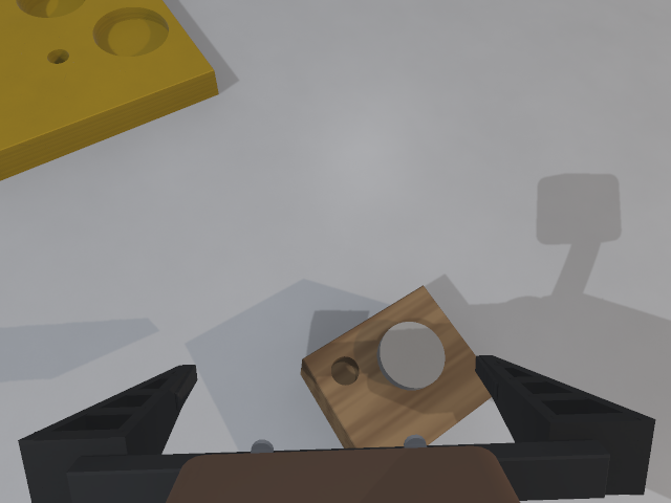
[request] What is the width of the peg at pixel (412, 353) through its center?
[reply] 2.9 centimeters
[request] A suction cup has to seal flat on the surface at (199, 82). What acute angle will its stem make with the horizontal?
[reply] 1 deg
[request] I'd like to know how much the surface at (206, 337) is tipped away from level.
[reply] 0 deg
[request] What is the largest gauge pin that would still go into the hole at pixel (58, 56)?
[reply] 1.3 centimeters
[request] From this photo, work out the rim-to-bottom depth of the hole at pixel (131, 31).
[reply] 0.9 centimeters
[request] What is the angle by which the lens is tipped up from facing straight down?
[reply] 26 deg
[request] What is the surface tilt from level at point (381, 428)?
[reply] 0 deg
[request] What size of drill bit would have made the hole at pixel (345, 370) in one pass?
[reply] 1.3 centimeters
